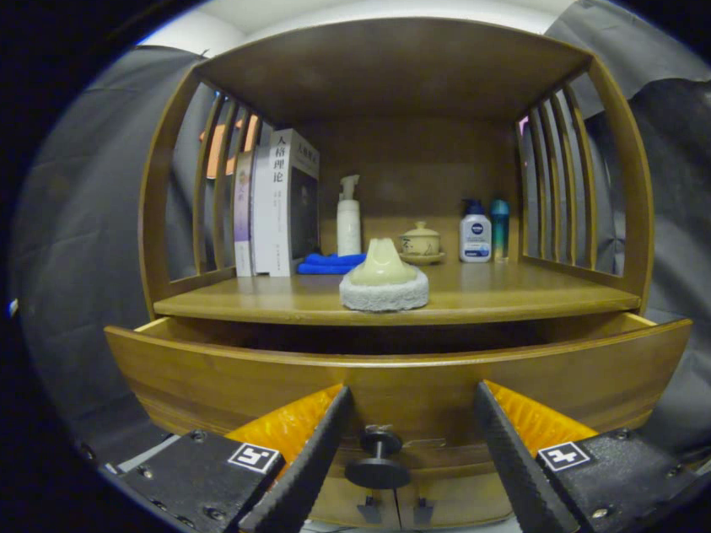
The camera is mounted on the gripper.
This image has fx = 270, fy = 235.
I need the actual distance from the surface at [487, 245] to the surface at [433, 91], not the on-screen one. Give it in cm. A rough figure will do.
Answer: 35 centimeters.
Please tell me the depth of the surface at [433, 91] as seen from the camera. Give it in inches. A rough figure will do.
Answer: 15 inches.
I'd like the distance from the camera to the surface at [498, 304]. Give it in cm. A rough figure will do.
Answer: 19 centimeters.
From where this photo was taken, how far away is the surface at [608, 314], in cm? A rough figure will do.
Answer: 18 centimeters.
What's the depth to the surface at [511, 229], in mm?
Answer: 477 millimeters.
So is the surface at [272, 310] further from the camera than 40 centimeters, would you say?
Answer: No.
